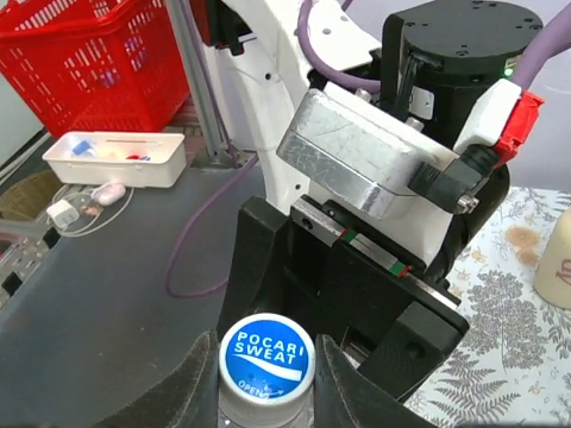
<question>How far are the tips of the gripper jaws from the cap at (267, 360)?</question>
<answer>18 mm.</answer>
